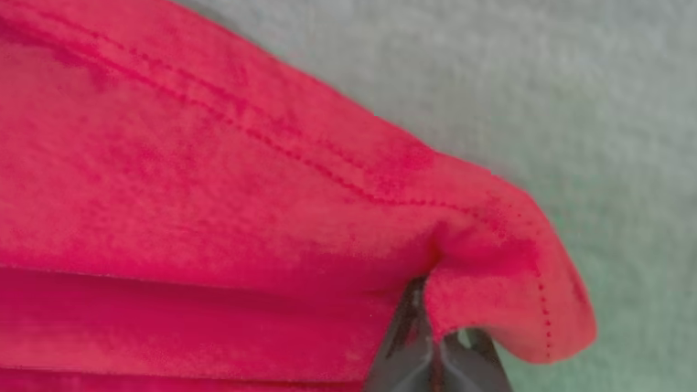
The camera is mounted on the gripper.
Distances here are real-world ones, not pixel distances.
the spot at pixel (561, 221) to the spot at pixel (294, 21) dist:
3.0 in.
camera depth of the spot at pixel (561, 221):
3.9 in.
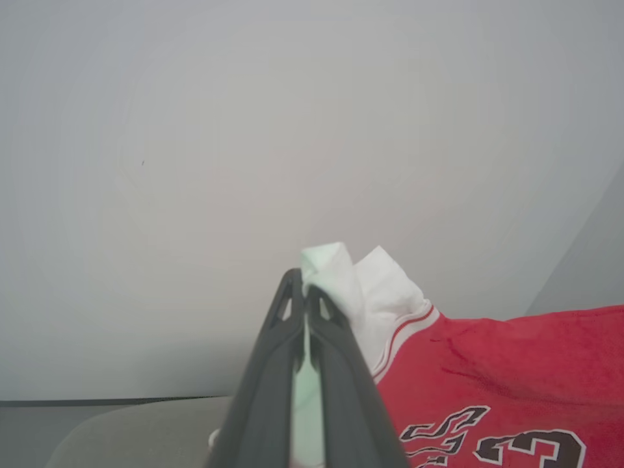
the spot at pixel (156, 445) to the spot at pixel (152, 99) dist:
19.1 in.
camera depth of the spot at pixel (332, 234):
21.4 in.
